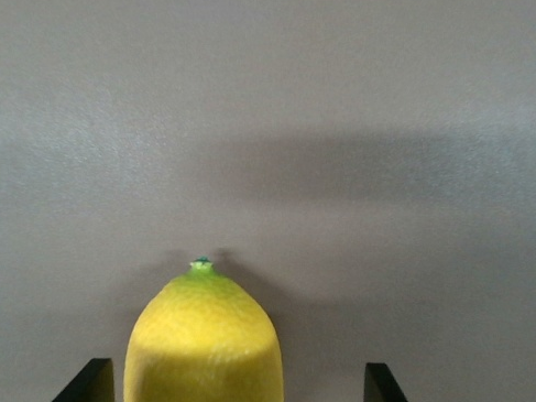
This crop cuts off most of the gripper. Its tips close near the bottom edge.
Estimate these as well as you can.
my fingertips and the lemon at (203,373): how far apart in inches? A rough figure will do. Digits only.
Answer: 1
